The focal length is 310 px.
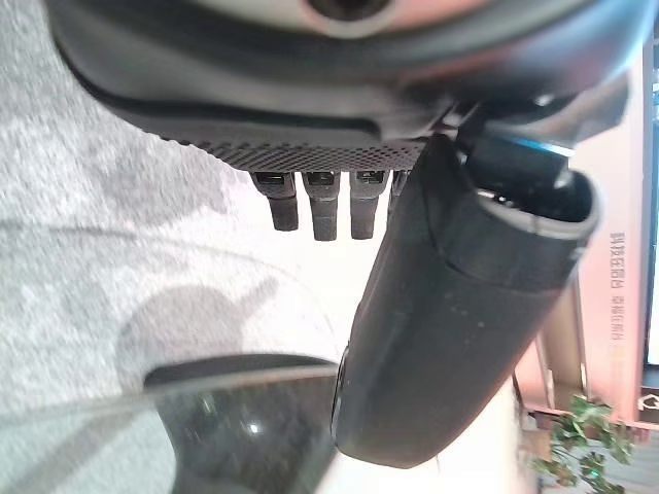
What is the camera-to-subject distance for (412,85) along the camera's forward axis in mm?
48

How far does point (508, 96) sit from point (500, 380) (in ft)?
0.171

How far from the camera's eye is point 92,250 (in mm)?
432

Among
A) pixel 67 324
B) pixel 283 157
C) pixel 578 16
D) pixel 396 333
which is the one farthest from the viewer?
pixel 67 324

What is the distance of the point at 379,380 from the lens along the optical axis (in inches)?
2.69

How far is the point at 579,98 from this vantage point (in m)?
0.047

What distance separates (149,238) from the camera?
49.2cm

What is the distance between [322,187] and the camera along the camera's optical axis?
13.3 cm

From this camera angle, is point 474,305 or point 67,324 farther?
point 67,324

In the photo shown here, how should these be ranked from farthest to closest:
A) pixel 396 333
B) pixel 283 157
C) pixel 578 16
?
pixel 283 157 → pixel 396 333 → pixel 578 16

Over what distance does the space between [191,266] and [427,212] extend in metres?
0.563

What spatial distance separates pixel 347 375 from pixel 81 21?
82 mm

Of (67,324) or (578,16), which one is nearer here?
(578,16)

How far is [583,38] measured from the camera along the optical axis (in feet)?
0.131

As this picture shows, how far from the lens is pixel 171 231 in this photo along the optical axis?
1.700 ft

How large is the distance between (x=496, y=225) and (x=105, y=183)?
1.818 feet

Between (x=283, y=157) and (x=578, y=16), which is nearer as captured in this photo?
(x=578, y=16)

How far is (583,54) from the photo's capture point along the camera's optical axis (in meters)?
0.042

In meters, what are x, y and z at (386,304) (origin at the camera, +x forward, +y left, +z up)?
(0.063, -0.008, -0.009)

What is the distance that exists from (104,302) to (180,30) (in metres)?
0.513

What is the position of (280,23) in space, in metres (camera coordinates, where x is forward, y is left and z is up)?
(0.041, 0.008, 0.031)

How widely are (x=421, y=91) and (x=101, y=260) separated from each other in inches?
20.78

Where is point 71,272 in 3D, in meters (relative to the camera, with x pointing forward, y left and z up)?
(0.413, 0.360, -0.015)
